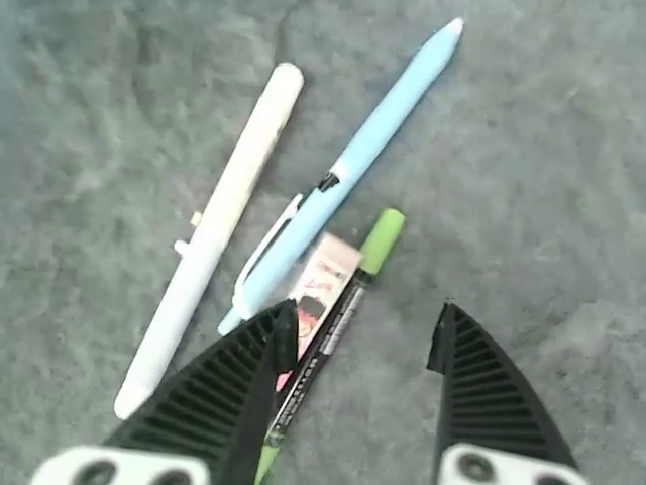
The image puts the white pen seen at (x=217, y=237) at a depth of 17 centimetres.
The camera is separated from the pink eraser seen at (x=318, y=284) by 16 centimetres.
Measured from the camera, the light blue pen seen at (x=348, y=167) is 16 centimetres away.
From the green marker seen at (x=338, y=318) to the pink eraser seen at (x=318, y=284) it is 2 centimetres.
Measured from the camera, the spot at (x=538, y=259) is 18 centimetres away.
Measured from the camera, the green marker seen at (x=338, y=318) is 17 centimetres away.
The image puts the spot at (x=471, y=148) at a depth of 18 centimetres.
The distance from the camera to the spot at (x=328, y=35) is 17 centimetres.
